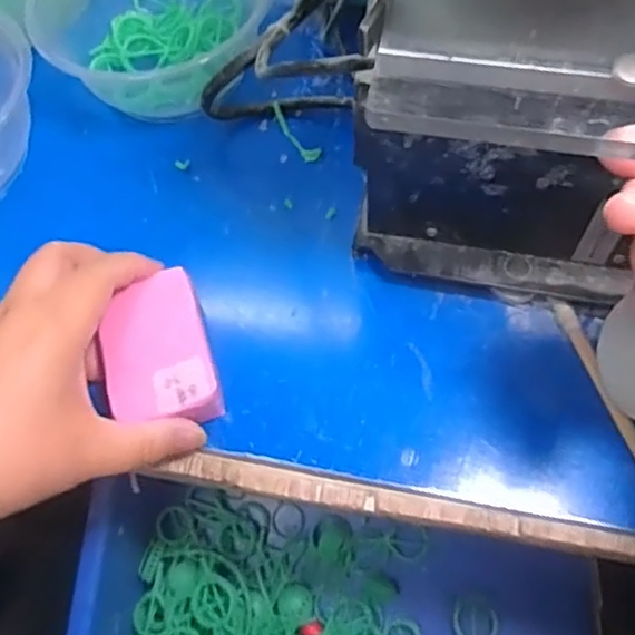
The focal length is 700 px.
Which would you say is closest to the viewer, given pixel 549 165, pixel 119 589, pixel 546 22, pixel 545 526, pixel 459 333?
pixel 546 22

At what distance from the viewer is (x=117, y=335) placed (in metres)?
0.322

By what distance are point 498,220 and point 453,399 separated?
3.25 inches

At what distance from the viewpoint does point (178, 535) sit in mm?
441

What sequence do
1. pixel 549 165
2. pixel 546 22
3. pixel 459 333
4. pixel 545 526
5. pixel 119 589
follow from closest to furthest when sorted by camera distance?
pixel 546 22
pixel 549 165
pixel 545 526
pixel 459 333
pixel 119 589

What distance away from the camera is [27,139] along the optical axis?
39.3 cm

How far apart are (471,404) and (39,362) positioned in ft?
0.596

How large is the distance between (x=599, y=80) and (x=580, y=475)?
171mm

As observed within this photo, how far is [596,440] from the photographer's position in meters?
0.310

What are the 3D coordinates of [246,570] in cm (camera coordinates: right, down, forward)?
(-4.1, 14.5, 43.1)

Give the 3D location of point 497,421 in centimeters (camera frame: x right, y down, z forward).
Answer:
(7.9, 4.4, 31.6)

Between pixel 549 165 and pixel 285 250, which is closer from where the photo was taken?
pixel 549 165

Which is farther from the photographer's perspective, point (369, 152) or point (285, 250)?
point (285, 250)

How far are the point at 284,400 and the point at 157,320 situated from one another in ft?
0.224

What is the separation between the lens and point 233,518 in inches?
17.44

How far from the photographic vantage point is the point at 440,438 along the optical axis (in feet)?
1.031

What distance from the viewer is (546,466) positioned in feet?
1.013

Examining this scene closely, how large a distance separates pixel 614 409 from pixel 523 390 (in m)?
0.038

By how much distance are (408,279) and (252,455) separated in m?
0.111

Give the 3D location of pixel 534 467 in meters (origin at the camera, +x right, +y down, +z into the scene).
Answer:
(0.092, 0.062, 0.309)

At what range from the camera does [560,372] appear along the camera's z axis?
1.066 ft

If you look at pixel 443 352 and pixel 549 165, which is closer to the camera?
pixel 549 165

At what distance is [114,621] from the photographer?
400mm
